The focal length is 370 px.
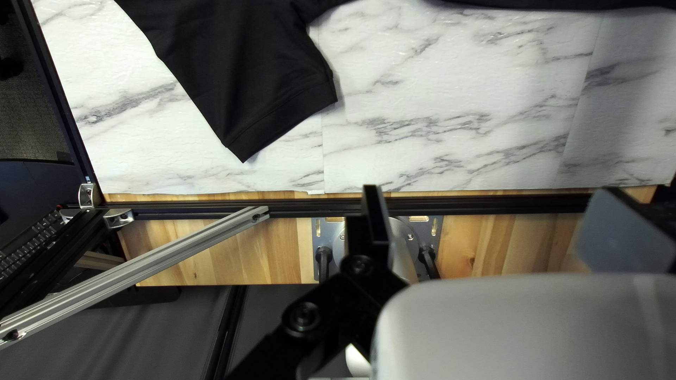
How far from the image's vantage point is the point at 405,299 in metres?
0.077

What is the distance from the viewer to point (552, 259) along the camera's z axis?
1.852 ft

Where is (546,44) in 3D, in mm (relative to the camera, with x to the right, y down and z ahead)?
(243, -164, 411)

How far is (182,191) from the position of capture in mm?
507

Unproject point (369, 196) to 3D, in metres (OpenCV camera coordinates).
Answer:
(0.015, 0.002, 0.134)

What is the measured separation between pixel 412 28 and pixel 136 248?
0.493 meters

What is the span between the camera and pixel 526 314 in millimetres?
71

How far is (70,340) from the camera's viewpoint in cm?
89.5

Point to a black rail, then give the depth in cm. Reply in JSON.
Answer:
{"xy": [473, 206], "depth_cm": 50.2}

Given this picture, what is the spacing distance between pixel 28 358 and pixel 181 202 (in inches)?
27.51

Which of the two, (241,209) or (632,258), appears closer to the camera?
(632,258)

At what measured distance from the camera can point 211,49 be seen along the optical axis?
41.6cm

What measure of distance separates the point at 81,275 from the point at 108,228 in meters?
0.072

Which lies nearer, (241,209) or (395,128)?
(395,128)

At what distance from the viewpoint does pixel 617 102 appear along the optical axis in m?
0.440

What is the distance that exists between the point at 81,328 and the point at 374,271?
1081mm

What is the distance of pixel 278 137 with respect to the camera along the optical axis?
46.6 cm

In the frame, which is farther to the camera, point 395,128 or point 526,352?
point 395,128
